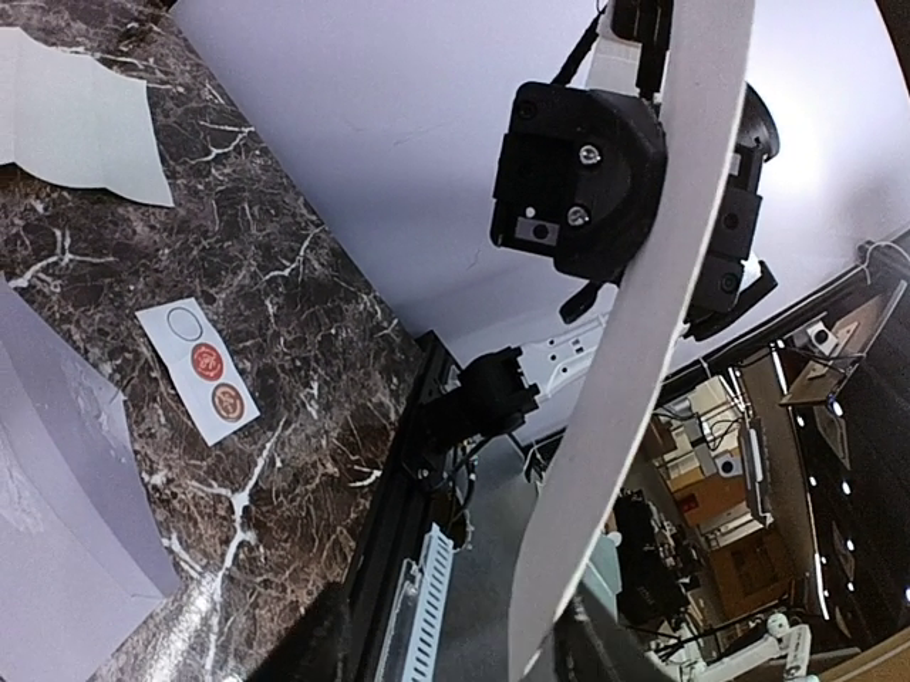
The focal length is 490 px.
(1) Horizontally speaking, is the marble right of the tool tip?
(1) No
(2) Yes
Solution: (1) No
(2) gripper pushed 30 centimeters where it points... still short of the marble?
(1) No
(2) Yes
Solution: (1) No
